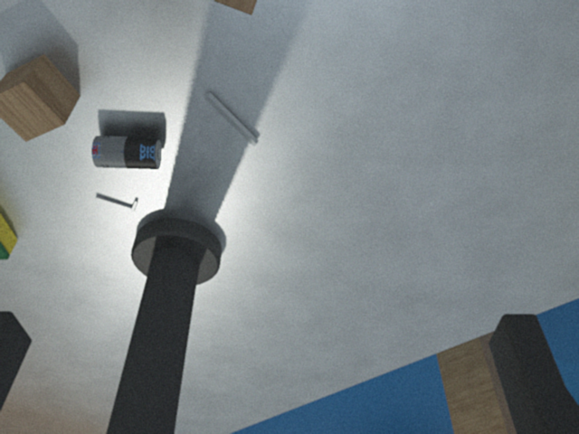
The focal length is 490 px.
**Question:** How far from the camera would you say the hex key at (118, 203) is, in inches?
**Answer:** 17.9

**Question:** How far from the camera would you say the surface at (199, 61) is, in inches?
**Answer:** 13.9

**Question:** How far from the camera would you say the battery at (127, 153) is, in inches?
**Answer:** 15.2

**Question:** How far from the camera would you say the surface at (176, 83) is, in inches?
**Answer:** 14.4

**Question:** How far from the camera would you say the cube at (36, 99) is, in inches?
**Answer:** 13.1

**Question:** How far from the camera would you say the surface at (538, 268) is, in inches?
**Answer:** 20.8

